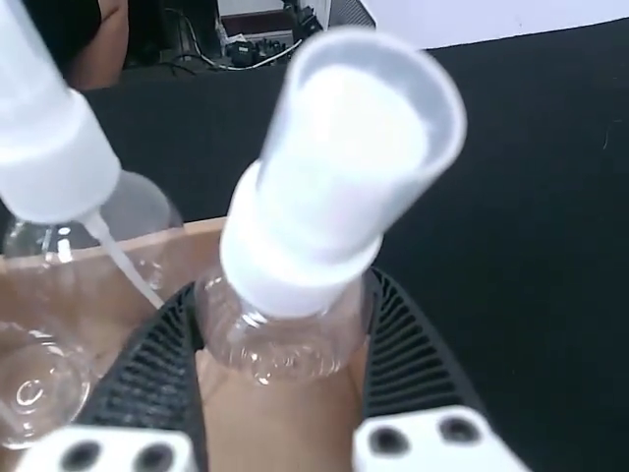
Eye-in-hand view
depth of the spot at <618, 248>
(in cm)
21.9 centimetres

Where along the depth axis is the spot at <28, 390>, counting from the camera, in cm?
16.0 centimetres

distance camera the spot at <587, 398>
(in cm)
17.2 centimetres

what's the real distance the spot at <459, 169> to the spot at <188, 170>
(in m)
0.148 metres

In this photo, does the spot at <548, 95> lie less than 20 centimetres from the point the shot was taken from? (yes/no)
no

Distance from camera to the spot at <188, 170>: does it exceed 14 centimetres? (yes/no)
yes

